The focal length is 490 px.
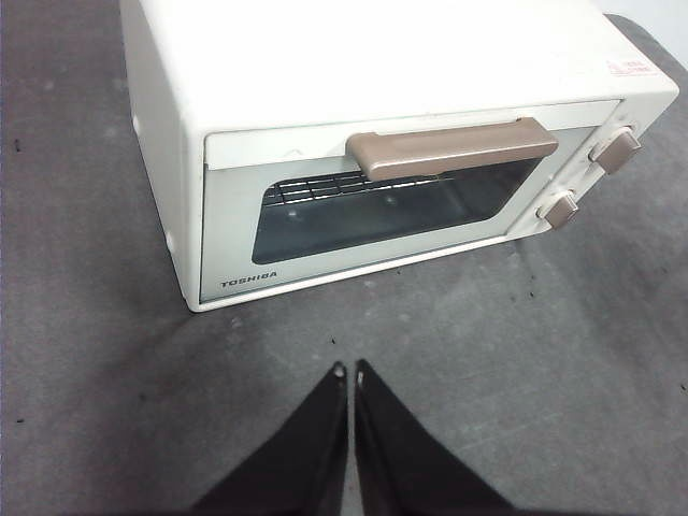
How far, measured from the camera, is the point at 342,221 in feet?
1.460

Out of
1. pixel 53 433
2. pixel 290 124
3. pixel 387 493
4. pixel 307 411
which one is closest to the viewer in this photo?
pixel 387 493

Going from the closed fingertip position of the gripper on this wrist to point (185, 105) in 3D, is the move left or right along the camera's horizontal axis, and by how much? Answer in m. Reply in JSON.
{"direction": "left", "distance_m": 0.076}

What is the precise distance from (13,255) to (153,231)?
0.101 m

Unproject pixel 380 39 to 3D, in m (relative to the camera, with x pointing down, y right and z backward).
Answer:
(-0.129, 0.016, -0.289)

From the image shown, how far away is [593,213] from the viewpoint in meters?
0.593

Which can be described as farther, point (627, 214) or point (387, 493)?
point (627, 214)

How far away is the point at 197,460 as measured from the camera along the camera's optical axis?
1.067 ft

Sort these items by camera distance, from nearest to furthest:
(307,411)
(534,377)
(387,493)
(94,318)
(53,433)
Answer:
(387,493), (307,411), (53,433), (94,318), (534,377)

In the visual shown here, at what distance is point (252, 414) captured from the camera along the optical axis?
352mm

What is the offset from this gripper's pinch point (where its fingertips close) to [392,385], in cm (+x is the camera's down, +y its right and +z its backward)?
(7.3, 3.2, -27.1)

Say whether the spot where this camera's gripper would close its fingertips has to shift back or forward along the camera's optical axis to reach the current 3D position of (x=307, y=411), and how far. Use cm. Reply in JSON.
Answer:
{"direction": "back", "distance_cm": 2.9}

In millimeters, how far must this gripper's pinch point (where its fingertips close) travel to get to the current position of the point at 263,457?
46

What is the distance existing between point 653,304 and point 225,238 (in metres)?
0.469

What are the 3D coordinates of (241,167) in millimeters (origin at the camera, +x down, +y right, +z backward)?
(-46, -56, -246)

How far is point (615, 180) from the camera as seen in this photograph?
0.645m

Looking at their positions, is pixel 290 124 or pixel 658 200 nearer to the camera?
pixel 290 124

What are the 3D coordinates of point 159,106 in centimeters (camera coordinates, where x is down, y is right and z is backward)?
(-8.4, -10.7, -27.2)

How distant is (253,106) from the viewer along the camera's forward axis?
9.02 inches

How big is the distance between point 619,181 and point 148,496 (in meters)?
0.638

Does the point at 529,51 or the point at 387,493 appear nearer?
the point at 387,493

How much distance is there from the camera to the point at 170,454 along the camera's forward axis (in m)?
0.323

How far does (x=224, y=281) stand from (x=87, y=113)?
0.865 ft

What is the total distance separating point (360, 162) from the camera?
25.4 cm

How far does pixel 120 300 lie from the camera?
1.228 feet

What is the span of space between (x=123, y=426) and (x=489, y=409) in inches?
10.92

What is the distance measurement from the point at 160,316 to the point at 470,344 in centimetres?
26.1
